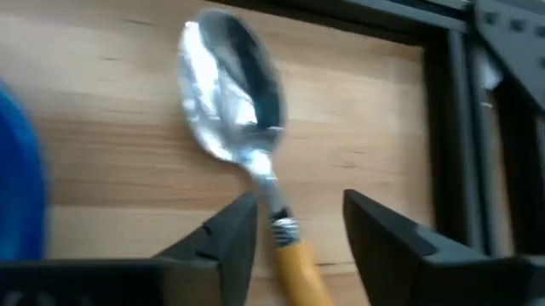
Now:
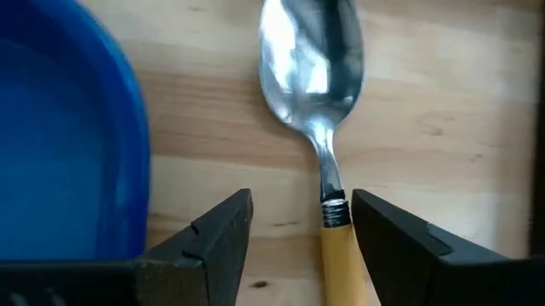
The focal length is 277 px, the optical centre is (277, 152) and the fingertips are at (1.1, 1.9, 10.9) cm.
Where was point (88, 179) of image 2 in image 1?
out of view
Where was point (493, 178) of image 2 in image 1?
[402, 203]
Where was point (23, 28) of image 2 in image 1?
out of view
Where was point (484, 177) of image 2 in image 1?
[395, 202]
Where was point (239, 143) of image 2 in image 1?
[165, 187]
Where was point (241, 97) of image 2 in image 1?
[165, 141]
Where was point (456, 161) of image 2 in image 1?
[369, 189]
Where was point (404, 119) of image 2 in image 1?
[321, 155]
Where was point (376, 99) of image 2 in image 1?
[295, 137]
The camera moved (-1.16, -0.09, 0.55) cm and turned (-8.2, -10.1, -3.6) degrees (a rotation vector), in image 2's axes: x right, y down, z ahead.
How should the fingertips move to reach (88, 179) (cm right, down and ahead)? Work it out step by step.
In image 1: out of view, so can't triangulate
Depth ≈ 10.0 cm
Right of the camera = (x − centre x) × depth / focal length = (88 − 277) × 10.0 / 277 = -6.8 cm
Down from the camera = (y − centre y) × depth / focal length = (179 − 152) × 10.0 / 277 = 1.0 cm
From the fingertips = (right, down, depth) − fingertips = (-6.8, 1.0, 10.0) − (1.1, 1.9, 10.9) = (-7.9, -0.9, -0.9) cm
Between the fingers? no
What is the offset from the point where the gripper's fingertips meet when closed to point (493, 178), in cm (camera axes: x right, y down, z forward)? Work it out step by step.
In image 1: (402, 203)
Lens distortion: small, but the shift is too small to rely on once the turn is undone
Depth ≈ 12.2 cm
Right of the camera = (x − centre x) × depth / focal length = (493 − 277) × 12.2 / 277 = 9.5 cm
Down from the camera = (y − centre y) × depth / focal length = (178 − 152) × 12.2 / 277 = 1.1 cm
From the fingertips = (right, down, depth) − fingertips = (9.5, 1.1, 12.2) − (1.1, 1.9, 10.9) = (8.4, -0.8, 1.3) cm
Between the fingers? no
